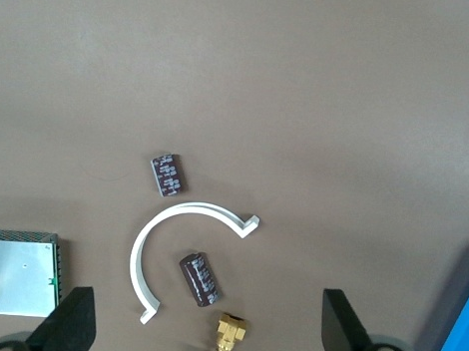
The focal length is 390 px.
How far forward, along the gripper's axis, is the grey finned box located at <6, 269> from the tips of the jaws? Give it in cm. 30.6 cm
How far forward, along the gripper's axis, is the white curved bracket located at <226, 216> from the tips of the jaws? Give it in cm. 30.3 cm
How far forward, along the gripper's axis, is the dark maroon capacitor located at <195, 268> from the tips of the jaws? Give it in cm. 30.3 cm
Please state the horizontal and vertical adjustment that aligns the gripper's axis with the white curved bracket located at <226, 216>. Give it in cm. 0.2 cm to the right; 2.9 cm down
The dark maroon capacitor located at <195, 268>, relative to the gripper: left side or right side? left
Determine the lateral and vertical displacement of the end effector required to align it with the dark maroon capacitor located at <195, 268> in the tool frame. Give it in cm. 3.6 cm to the left; 9.4 cm down
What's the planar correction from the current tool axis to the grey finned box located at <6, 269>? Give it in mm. 272 mm to the left; 97 mm down
